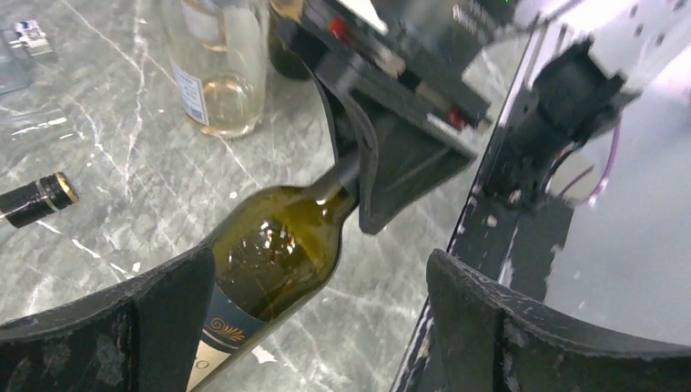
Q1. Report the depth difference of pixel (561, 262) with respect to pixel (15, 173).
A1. Measured from the camera, pixel (561, 262) sits behind pixel (15, 173) by 3 in.

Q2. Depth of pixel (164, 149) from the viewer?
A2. Pixel (164, 149) lies at roughly 16 in from the camera.

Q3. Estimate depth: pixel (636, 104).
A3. Pixel (636, 104) appears at a camera distance of 24 in.

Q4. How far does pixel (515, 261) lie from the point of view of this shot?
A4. The estimated depth of pixel (515, 261) from the camera is 17 in.

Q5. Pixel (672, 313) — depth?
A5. Pixel (672, 313) lies at roughly 17 in from the camera.

